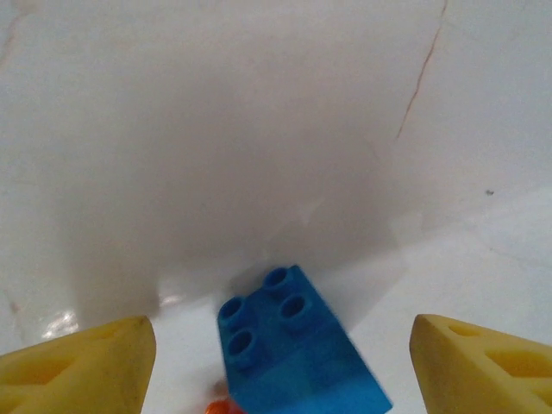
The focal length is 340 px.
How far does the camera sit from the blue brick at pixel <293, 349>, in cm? About 8.0 cm
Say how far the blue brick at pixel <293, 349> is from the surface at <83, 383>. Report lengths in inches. About 1.7 in
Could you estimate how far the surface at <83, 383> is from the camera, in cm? About 6.2 cm
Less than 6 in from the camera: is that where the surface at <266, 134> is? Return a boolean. True
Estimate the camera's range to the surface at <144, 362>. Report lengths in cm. About 8.9 cm
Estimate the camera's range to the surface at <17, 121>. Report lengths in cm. About 8.0 cm
